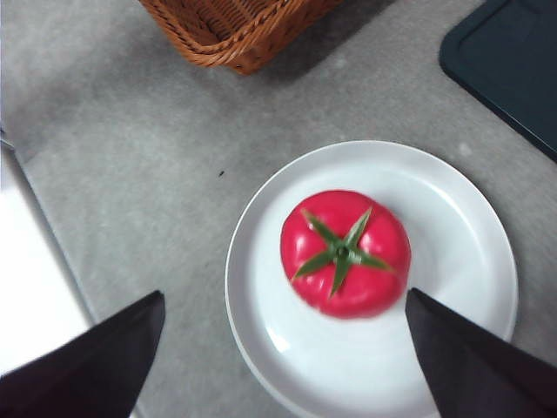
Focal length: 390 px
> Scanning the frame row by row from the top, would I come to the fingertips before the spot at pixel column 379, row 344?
yes
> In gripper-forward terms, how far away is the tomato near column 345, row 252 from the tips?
8.9 cm
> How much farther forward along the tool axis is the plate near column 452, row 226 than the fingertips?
13.4 cm
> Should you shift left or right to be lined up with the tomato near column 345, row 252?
right
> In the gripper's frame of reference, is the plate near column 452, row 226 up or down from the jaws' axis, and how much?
down by 3.4 cm
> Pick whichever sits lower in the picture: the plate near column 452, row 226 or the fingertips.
the fingertips
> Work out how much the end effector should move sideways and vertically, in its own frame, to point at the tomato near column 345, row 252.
right by 3.3 cm; down by 3.0 cm
